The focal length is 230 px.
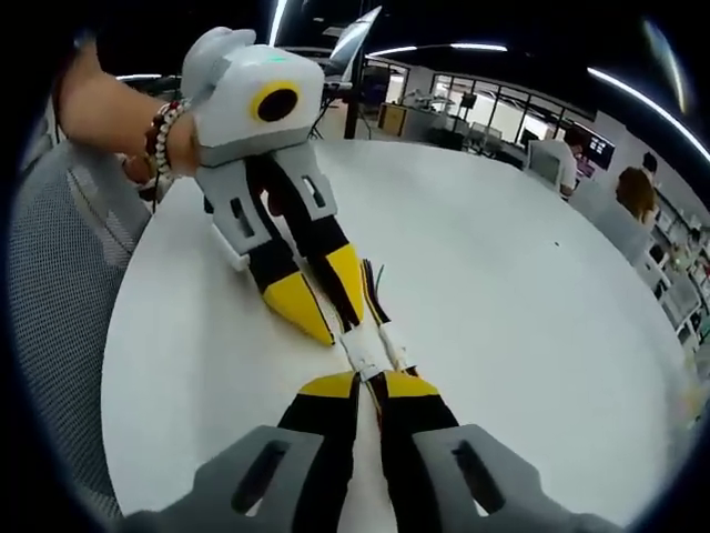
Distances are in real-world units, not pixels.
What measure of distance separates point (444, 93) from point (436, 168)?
229.26 inches

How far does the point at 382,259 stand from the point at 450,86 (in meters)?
6.145

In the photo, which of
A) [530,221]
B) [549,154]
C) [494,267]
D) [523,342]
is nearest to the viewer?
[523,342]

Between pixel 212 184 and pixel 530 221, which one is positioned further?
pixel 530 221

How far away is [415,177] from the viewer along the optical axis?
38.8 cm

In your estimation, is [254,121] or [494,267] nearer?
[254,121]

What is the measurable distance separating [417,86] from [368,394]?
6412 mm

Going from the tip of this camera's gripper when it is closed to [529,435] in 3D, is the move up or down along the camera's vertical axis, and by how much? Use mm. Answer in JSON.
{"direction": "down", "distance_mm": 54}

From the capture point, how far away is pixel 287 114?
0.348 ft

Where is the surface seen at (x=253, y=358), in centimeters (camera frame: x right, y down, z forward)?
(-6.5, 5.2, 12.2)

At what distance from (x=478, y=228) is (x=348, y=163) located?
0.248 m

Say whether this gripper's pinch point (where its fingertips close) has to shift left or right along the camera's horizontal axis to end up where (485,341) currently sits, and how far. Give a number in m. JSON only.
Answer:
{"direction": "right", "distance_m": 0.080}

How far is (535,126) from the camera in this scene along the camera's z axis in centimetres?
328.8

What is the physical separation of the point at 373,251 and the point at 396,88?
20.371 feet

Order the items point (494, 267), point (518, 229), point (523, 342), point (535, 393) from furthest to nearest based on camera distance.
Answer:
point (518, 229)
point (494, 267)
point (523, 342)
point (535, 393)

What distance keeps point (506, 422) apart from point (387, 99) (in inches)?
240.76

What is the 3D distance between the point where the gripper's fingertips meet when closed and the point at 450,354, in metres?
0.049

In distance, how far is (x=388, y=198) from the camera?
0.300 m

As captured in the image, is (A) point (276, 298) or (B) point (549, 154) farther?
(B) point (549, 154)

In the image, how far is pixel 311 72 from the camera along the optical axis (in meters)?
0.089

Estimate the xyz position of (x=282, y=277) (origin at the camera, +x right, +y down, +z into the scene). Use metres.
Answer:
(-0.044, 0.004, 0.122)

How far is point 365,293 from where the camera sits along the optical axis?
0.561 ft

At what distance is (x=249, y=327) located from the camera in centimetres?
13.7

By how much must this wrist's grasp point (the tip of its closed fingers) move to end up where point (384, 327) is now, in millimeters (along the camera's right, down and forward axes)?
(2, -20, 18)

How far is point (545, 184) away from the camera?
1566 millimetres

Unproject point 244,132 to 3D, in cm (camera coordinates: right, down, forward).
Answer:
(-6.4, -7.5, 10.0)

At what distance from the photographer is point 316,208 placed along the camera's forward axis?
0.144 metres
